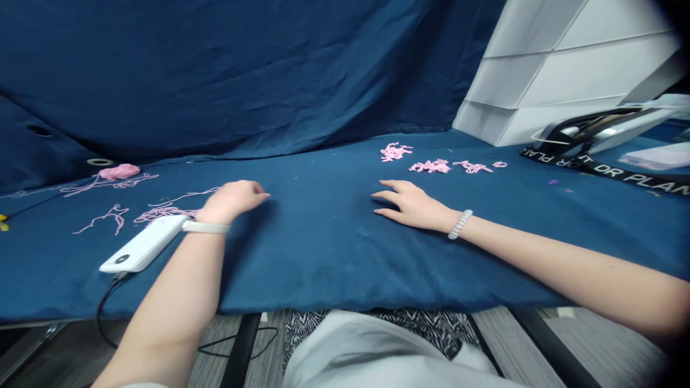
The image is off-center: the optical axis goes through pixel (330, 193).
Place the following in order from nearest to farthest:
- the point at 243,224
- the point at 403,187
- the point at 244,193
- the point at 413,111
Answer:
the point at 244,193
the point at 403,187
the point at 243,224
the point at 413,111

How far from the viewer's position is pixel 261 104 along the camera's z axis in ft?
1.82

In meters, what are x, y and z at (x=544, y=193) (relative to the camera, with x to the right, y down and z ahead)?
(0.395, 0.001, 0.314)

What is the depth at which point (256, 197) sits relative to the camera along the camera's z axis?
0.31 metres

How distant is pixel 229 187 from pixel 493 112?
2.326 ft

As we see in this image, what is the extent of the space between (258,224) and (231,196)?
11.6 centimetres

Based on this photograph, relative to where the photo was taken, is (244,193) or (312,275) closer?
(312,275)

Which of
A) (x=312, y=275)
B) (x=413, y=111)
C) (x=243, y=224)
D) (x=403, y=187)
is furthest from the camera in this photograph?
(x=413, y=111)

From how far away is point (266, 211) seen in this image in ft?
1.25

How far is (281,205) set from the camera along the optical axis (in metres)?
0.40

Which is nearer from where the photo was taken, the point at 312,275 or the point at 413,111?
the point at 312,275

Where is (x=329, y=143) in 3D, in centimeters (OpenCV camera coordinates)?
(-0.7, -25.3, 64.5)

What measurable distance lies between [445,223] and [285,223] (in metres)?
0.28

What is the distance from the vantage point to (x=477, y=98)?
50.2 centimetres

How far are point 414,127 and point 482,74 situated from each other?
0.23 metres

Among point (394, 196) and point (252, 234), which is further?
point (252, 234)

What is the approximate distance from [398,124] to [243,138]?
600mm

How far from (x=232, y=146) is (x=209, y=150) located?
0.12m

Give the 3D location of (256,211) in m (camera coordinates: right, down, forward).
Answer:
(-0.171, 0.056, 0.386)

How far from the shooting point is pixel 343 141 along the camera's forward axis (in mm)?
659

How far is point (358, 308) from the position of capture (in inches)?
8.32

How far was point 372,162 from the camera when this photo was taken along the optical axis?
1.693 feet

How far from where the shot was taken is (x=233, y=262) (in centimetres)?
28.3
